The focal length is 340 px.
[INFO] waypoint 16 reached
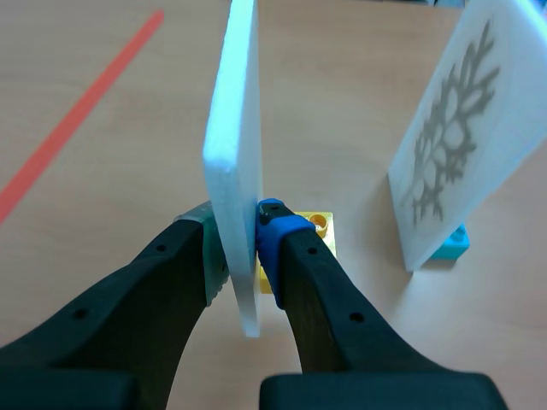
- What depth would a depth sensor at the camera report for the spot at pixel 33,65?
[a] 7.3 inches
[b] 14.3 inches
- b
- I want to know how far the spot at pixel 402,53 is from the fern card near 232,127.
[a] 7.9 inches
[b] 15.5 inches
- b
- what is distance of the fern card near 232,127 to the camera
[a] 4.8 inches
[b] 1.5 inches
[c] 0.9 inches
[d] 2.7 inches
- d
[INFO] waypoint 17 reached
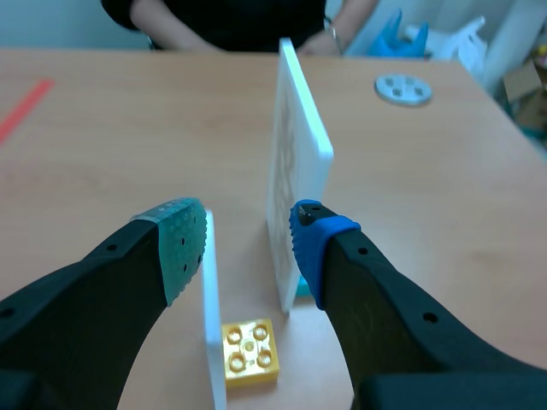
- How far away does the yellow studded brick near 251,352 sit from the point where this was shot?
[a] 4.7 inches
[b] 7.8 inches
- b
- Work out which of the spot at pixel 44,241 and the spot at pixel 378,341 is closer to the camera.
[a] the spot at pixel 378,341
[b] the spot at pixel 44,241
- a
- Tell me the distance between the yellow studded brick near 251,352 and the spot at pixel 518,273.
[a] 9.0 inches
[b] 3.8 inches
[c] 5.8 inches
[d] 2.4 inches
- a
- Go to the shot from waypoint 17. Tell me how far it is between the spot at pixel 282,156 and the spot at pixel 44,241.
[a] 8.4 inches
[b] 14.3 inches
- a
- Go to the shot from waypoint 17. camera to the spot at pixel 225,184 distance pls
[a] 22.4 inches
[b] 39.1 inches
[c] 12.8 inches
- c
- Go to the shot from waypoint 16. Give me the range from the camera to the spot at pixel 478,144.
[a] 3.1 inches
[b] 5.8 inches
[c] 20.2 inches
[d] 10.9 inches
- b
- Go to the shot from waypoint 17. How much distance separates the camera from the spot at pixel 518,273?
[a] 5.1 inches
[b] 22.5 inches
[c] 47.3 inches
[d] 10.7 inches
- d
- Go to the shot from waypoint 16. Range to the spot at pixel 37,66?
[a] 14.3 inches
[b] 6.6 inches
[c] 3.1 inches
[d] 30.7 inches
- a
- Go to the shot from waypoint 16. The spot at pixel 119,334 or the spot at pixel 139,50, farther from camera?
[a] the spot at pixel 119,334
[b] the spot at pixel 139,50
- b
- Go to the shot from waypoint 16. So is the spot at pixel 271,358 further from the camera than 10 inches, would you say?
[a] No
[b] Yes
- a
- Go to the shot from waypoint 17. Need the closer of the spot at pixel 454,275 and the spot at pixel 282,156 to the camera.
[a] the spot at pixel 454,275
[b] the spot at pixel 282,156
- b
